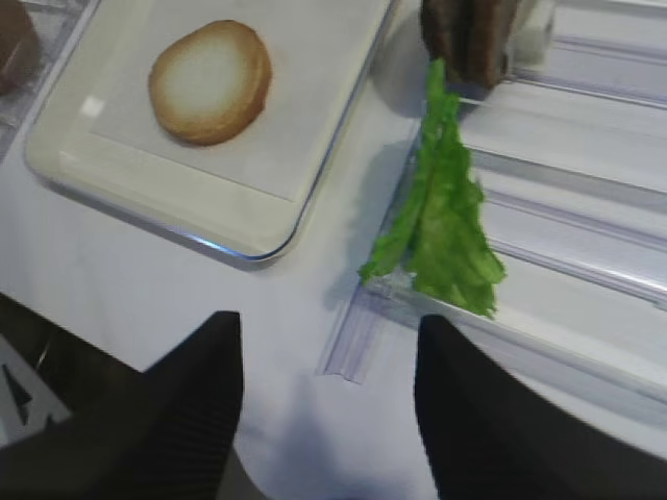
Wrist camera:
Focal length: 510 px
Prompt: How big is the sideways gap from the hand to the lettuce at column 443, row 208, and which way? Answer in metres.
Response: Roughly 0.050m to the right for the lettuce at column 443, row 208.

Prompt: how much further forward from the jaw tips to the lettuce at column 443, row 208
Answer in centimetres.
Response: Roughly 11.6cm.

